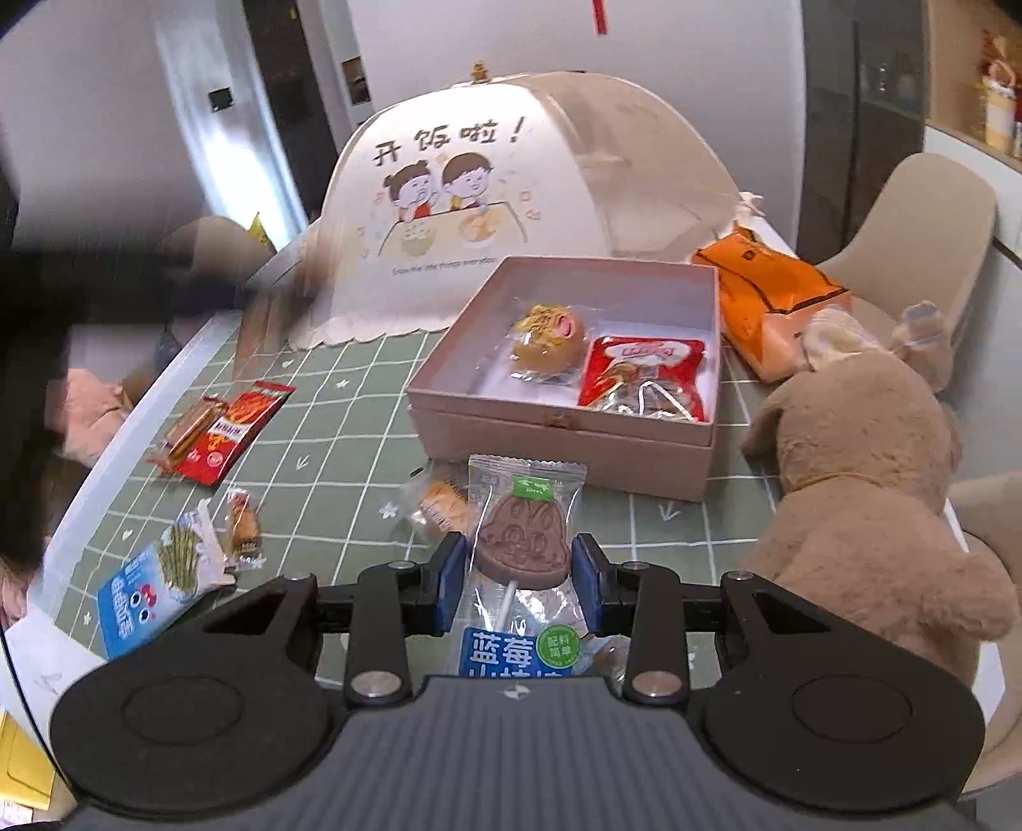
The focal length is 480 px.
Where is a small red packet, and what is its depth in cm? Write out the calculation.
Position in the image: (633, 376)
Edges: (583, 375), (695, 380)
Size in pixels = √((695 - 583)² + (380 - 375)²) = 112 px
Actual size ≈ 8.7 cm
Distance from the camera = focal length · actual size / size in pixels = 480 · 8.7 / 112 = 37.3 cm
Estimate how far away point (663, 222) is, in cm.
51.8
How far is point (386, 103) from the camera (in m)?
1.610
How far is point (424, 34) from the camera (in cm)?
138.2
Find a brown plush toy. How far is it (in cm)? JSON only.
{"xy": [860, 537], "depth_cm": 15.1}
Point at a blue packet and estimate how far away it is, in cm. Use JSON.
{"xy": [175, 569], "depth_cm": 28.2}
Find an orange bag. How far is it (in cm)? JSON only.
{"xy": [771, 293], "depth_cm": 32.3}
